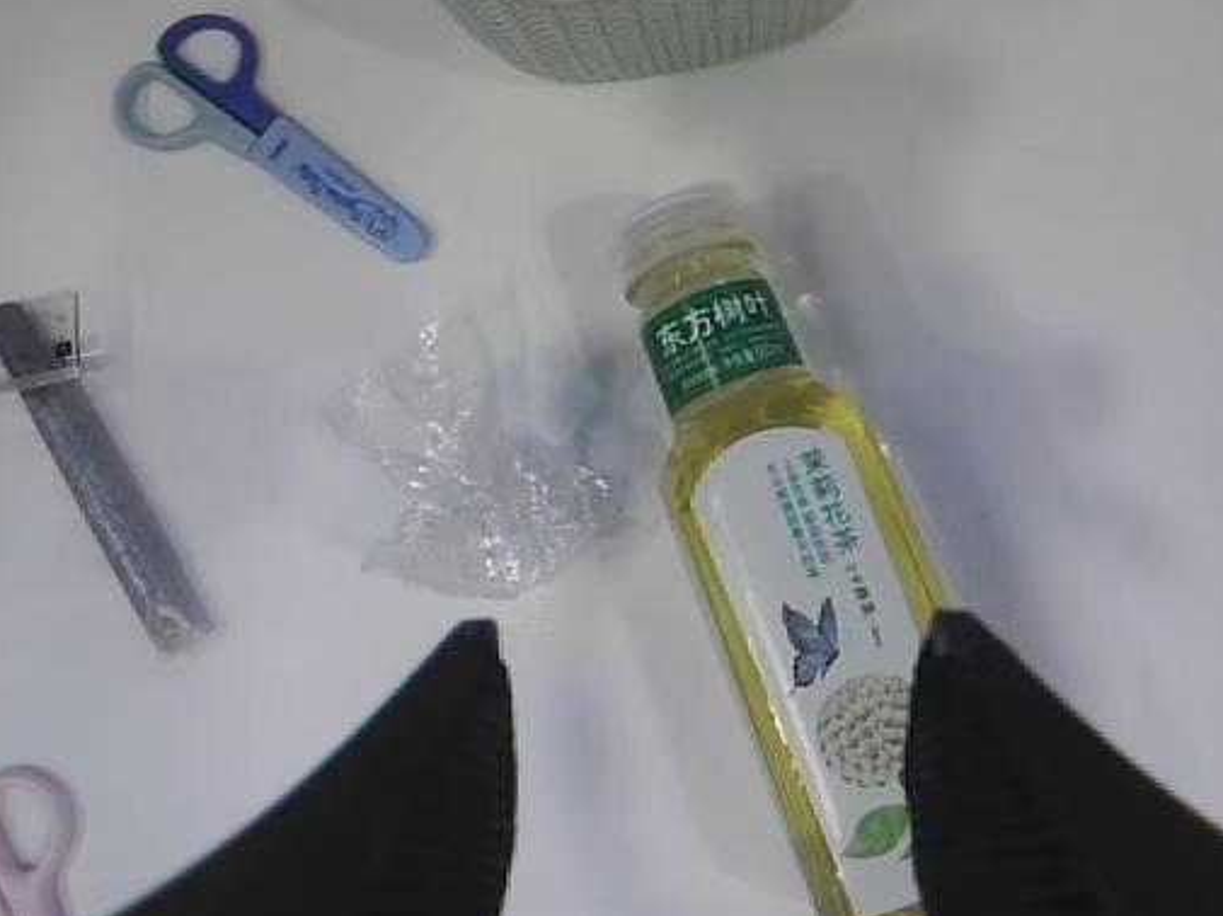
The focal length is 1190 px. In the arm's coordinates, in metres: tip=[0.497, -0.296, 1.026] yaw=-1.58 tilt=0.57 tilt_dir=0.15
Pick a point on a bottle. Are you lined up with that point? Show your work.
Bottle: pixel (783, 592)
Going straight down, the gripper lands at: (762, 600)
Offset right in the picture ≈ 0.005 m
Offset up in the picture ≈ 0.002 m
Picture right, in the arm's axes = (cos(yaw), sin(yaw)) = (cos(-1.58), sin(-1.58)) = (-0.009, -1.000)
Picture up, in the arm's axes = (-sin(yaw), cos(yaw)) = (1.000, -0.009)
Move = offset right × picture right + offset up × picture up = 0.005 × (-0.009, -1.000) + 0.002 × (1.000, -0.009) = (0.002, -0.005) m
Target = tip + move = (0.497, -0.296) + (0.002, -0.005) = (0.499, -0.301) m
Length of the move = √(0.002² + (-0.005)²) = 0.005 m
Lined up (within 0.02 m)? 0.005 < 0.02, so yes
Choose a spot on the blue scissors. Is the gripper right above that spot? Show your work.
Blue scissors: pixel (277, 136)
Going straight down, the gripper lands at: (762, 600)
Offset right in the picture ≈ -0.160 m
Offset up in the picture ≈ 0.152 m
Picture right, in the arm's axes = (cos(yaw), sin(yaw)) = (cos(-1.58), sin(-1.58)) = (-0.009, -1.000)
Picture up, in the arm's axes = (-sin(yaw), cos(yaw)) = (1.000, -0.009)
Move = offset right × picture right + offset up × picture up = -0.160 × (-0.009, -1.000) + 0.152 × (1.000, -0.009) = (0.153, 0.159) m
Target = tip + move = (0.497, -0.296) + (0.153, 0.159) = (0.650, -0.137) m
Length of the move = √(0.153² + 0.159²) = 0.221 m
Lined up (within 0.02 m)? 0.221 ≥ 0.02, so no
